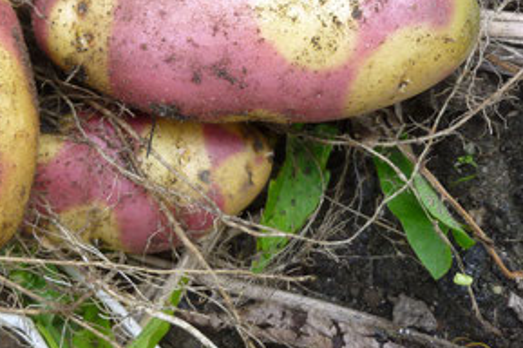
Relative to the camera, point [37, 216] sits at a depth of 11.0 inches.
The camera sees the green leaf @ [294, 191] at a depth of 11.5 inches.
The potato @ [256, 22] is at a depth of 10.0 inches.
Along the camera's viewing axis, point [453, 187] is 11.2 inches out.
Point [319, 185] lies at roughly 11.5 inches from the camera.
